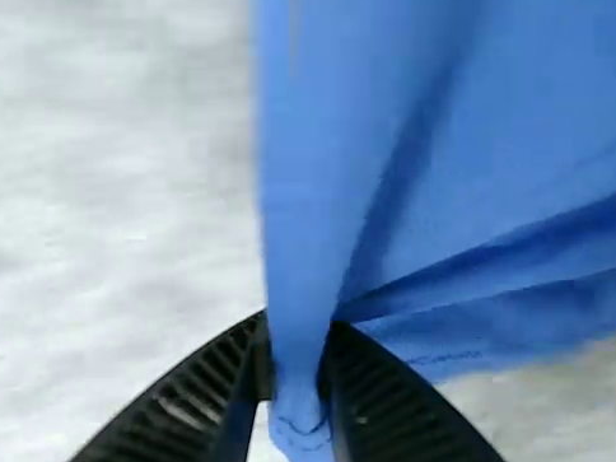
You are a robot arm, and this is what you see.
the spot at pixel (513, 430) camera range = 188 mm
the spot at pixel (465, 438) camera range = 88 mm
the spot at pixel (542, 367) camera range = 174 mm
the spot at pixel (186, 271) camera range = 160 mm
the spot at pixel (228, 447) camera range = 96 mm
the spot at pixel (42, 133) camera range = 142 mm
